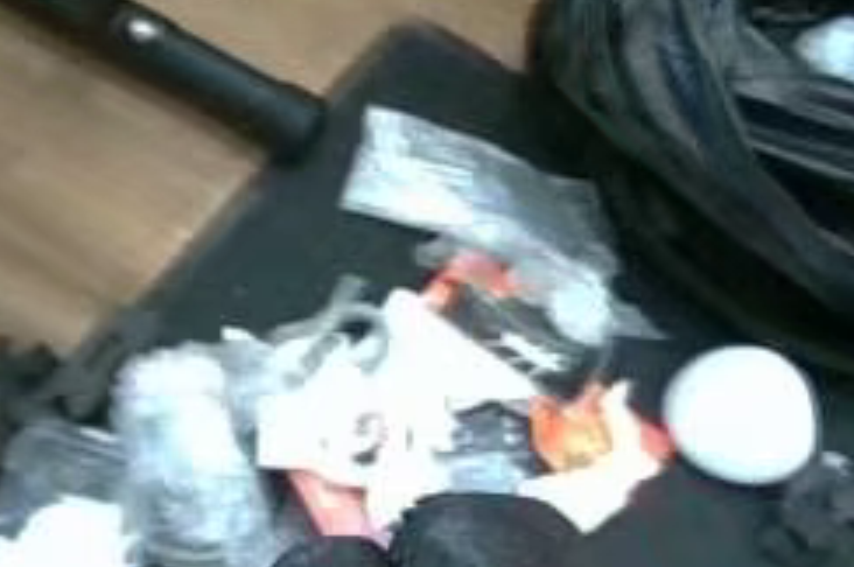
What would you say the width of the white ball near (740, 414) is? It's about 0.103 m across.
